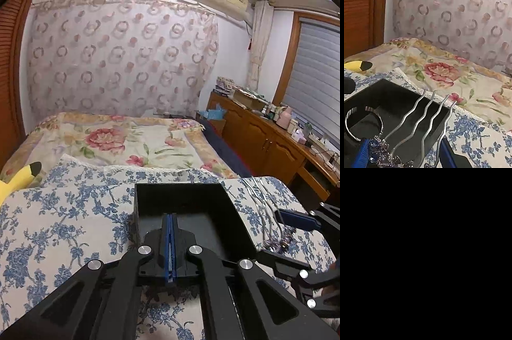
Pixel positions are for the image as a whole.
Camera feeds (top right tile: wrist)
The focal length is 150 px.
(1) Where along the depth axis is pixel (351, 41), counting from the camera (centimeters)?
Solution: 103 centimeters
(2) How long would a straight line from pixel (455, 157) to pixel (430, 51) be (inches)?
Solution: 50 inches
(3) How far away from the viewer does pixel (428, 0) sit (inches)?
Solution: 72 inches
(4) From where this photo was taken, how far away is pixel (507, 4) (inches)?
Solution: 59 inches
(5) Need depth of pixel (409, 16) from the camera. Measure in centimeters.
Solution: 201 centimeters
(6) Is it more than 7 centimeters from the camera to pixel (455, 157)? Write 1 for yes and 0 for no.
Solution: 1
